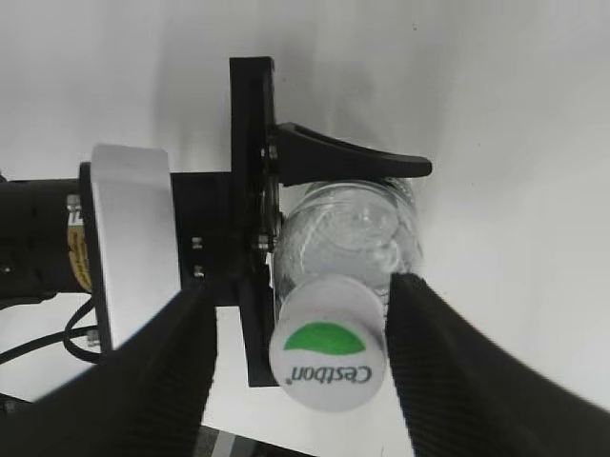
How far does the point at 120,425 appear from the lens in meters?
0.06

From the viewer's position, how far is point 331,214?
183 mm

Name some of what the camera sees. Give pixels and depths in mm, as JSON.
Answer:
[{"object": "small round white screw cap", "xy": [329, 357], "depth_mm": 124}]

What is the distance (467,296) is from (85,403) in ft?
0.89

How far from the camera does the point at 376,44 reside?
0.893 feet

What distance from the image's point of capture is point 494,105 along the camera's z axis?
26.6cm

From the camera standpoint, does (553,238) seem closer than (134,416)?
No

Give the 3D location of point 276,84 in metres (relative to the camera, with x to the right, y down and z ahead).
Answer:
(-0.019, -0.079, 0.292)

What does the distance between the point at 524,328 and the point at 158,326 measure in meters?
0.27

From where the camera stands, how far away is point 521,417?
0.06 m

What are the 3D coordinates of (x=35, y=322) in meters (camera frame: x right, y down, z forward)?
(-0.228, 0.094, 0.397)

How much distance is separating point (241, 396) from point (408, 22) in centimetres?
28.7

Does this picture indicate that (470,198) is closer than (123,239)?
No

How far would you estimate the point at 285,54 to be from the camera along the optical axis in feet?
0.94

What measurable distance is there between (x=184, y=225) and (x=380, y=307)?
100 millimetres

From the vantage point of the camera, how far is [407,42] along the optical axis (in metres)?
0.27

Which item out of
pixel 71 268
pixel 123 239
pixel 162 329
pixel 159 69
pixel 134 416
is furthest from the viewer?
pixel 159 69

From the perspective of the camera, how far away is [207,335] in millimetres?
109
